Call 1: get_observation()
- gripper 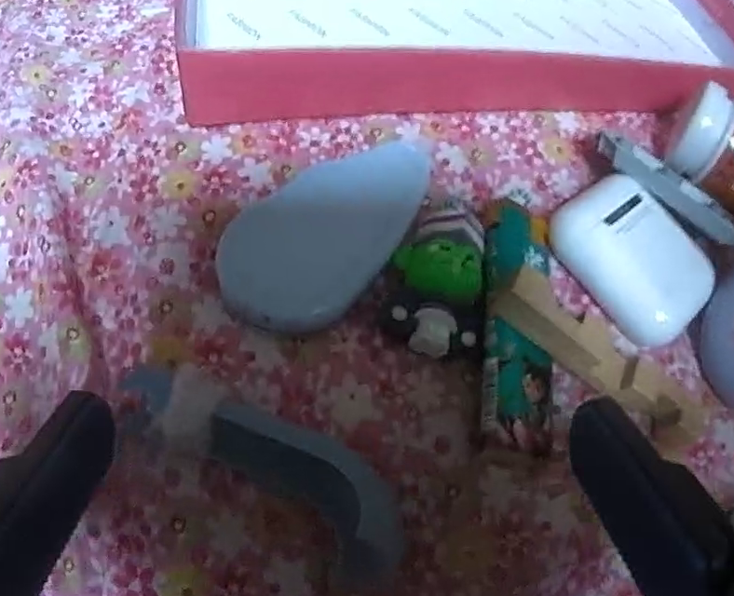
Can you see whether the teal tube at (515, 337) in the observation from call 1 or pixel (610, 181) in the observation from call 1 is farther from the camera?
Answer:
Pixel (610, 181) in the observation from call 1 is the farther one.
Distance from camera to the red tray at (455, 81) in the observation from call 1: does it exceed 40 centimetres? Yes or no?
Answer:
no
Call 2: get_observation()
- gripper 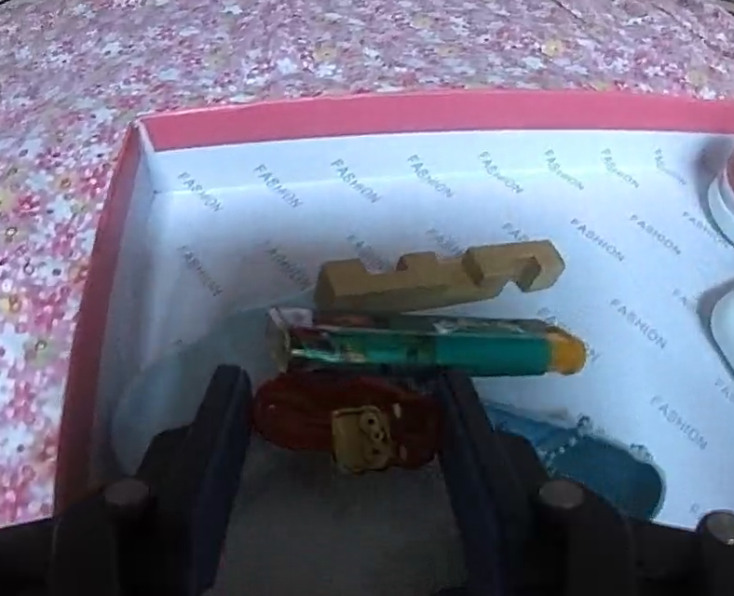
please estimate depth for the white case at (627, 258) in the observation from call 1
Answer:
The white case at (627, 258) in the observation from call 1 sits about 15.9 centimetres away.
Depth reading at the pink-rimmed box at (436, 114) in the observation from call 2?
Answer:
The camera is 18.8 centimetres from the pink-rimmed box at (436, 114) in the observation from call 2.
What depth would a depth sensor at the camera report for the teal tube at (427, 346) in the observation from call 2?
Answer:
Estimated at 12.9 centimetres.
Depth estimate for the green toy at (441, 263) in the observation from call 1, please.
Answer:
15.3 centimetres.
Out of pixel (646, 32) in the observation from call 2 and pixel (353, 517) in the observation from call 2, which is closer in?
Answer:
Pretty sure it's pixel (353, 517) in the observation from call 2.
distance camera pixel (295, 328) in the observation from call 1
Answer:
The depth is 14.9 centimetres.
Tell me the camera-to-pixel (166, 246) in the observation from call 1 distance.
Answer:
Maybe 16.3 centimetres.
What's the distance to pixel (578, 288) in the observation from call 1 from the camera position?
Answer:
Somewhere near 17.4 centimetres.
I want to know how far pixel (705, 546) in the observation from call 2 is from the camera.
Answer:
The depth is 6.7 centimetres.
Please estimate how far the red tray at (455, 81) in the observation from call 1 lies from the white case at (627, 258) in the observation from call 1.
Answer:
Roughly 8.5 centimetres.
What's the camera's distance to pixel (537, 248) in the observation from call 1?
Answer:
16.6 centimetres from the camera.
